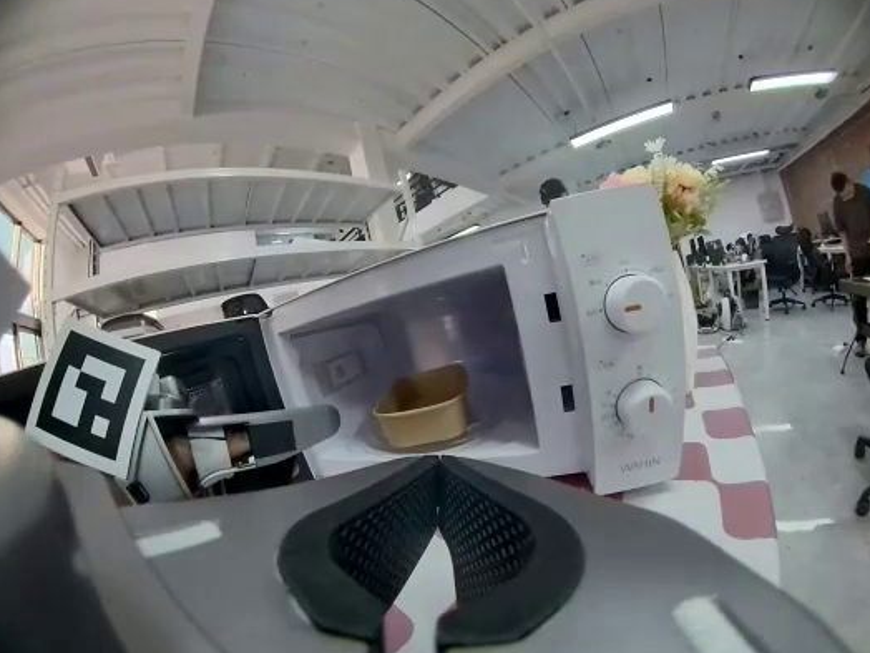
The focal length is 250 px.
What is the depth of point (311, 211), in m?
1.51
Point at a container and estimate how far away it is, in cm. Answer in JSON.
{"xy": [429, 422], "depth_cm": 26.1}
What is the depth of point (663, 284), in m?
0.14
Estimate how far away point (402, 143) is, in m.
2.20
